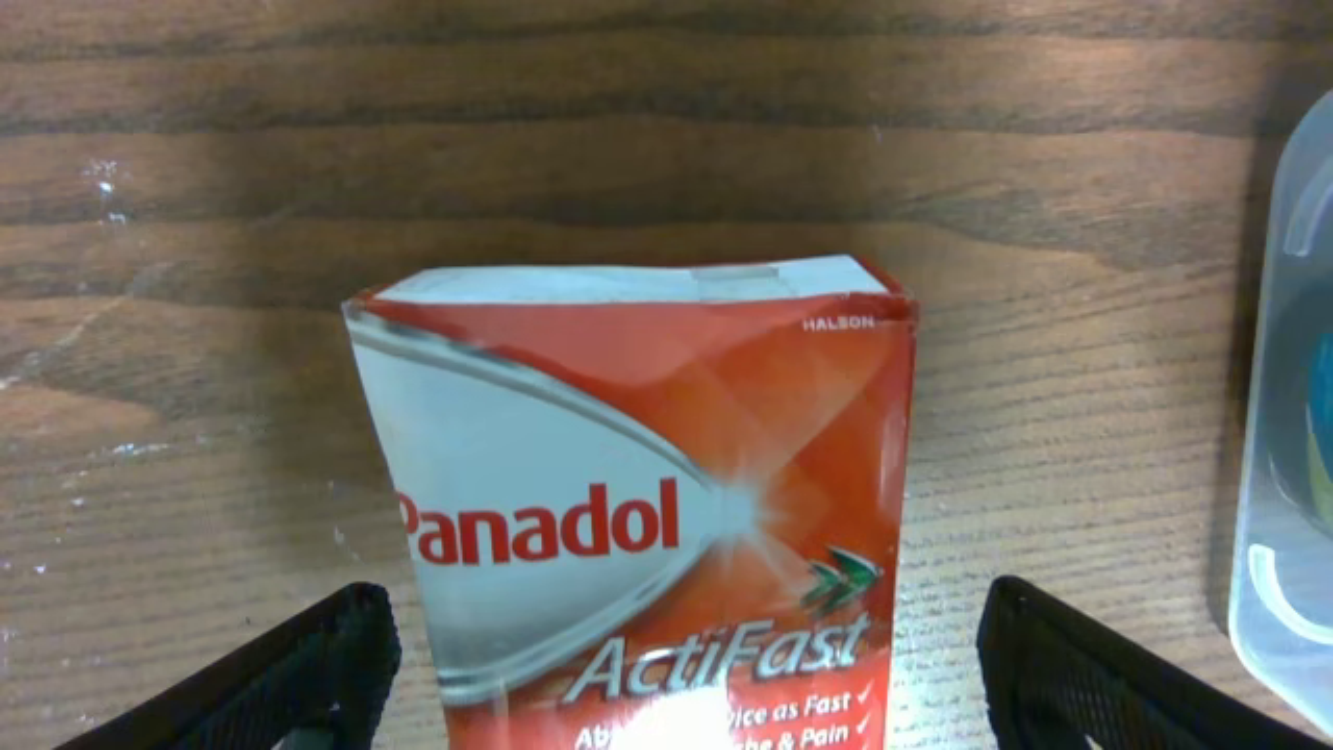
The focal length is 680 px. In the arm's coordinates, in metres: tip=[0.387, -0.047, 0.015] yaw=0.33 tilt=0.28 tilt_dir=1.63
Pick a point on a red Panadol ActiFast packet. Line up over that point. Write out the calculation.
Red Panadol ActiFast packet: pixel (640, 417)
Spot straight below the gripper: (665, 615)
Error right in the image ≈ -0.003 m
Error up in the image ≈ 0.032 m
Image right, in the arm's axes = (cos(yaw), sin(yaw)) = (cos(0.33), sin(0.33)) = (0.946, 0.324)
Image up, in the arm's axes = (-sin(yaw), cos(yaw)) = (-0.324, 0.946)
Move = error right * image right + error up * image up = -0.003 * (0.946, 0.324) + 0.032 * (-0.324, 0.946) = (-0.013, 0.029) m
Goal = tip + move = (0.387, -0.047) + (-0.013, 0.029) = (0.374, -0.018) m
Length of the move = sqrt((-0.013)^2 + 0.029^2) = 0.032 m
Lined up before moving (within 0.02 m)? 0.032 >= 0.02, so no
